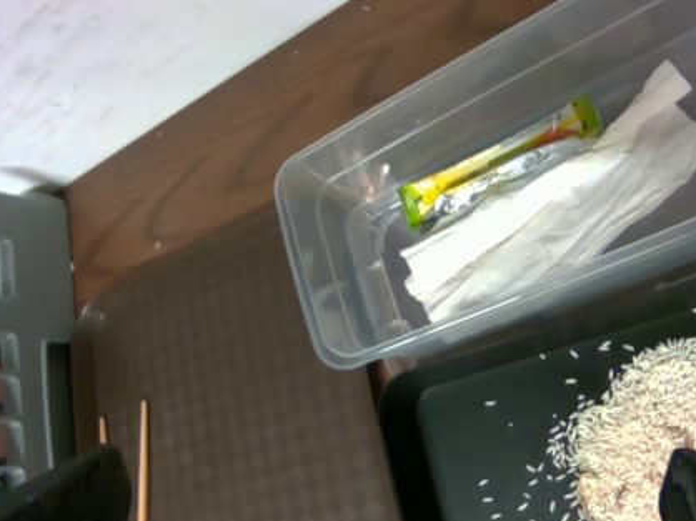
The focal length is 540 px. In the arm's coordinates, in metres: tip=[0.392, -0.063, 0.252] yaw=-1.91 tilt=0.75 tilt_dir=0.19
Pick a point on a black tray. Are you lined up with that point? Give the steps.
Black tray: pixel (453, 443)
Where the gripper would land if lowered straight down: (575, 435)
Offset right in the image: about -0.077 m
Offset up in the image: about -0.007 m
Image right, in the arm's axes = (cos(yaw), sin(yaw)) = (cos(-1.91), sin(-1.91)) = (-0.333, -0.943)
Image up, in the arm's axes = (-sin(yaw), cos(yaw)) = (0.943, -0.333)
Move = offset right * image right + offset up * image up = -0.077 * (-0.333, -0.943) + (-0.007) * (0.943, -0.333) = (0.019, 0.075) m
New position = tip + move = (0.392, -0.063) + (0.019, 0.075) = (0.411, 0.012) m
Length of the move = sqrt(0.019^2 + 0.075^2) = 0.077 m
Lined up (within 0.02 m)? 0.077 >= 0.02, so no
